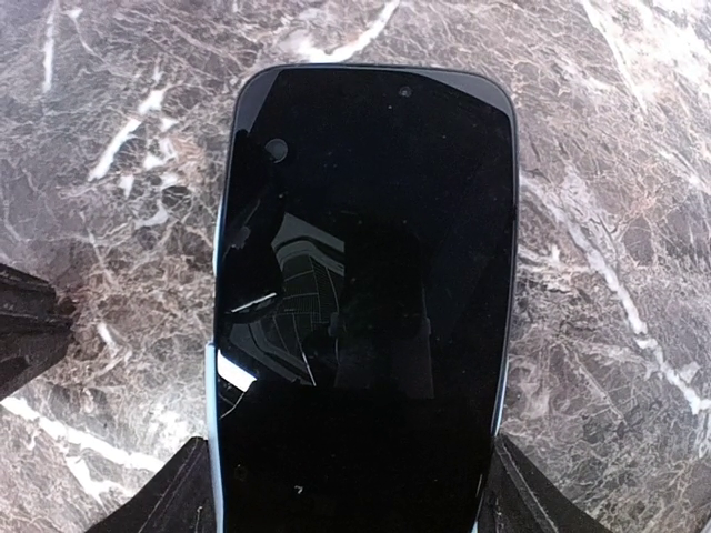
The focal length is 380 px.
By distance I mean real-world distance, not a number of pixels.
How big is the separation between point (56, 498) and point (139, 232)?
110 millimetres

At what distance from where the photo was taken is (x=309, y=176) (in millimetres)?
101

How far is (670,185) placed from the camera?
0.357 feet

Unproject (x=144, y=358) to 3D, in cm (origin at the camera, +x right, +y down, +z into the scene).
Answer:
(-6.1, 2.7, 10.2)

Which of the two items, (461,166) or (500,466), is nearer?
(500,466)

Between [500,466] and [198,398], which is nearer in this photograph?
[500,466]

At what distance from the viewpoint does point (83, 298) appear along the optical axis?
0.104 meters

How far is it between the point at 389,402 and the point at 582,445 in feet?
0.237

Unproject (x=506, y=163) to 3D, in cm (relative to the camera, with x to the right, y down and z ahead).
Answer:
(4.7, -3.0, 10.2)

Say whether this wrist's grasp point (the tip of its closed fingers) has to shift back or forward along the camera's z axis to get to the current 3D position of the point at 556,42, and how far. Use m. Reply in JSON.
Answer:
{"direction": "forward", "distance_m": 0.019}

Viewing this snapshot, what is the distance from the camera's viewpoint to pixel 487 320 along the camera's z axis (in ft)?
0.326

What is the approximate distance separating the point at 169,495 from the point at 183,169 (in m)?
0.090

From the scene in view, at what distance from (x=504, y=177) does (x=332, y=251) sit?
5.4 centimetres

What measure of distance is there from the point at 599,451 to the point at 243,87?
0.556ft

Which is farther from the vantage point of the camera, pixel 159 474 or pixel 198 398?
pixel 198 398

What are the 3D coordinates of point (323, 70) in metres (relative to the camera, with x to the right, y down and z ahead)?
(-0.006, -0.058, 0.102)

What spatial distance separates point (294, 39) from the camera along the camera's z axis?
4.37 inches

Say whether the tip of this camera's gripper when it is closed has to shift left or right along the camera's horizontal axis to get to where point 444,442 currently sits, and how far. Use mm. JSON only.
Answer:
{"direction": "right", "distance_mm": 28}

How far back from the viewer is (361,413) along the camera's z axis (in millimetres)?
97

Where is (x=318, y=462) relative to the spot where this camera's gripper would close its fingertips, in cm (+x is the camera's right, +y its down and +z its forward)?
(-0.8, 0.2, 0.3)

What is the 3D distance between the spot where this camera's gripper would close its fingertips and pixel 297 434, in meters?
0.015

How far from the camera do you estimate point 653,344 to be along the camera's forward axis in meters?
0.104

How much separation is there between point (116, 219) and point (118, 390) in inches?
2.14

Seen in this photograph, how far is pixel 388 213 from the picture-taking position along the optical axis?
0.328ft

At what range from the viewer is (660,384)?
10.3 cm
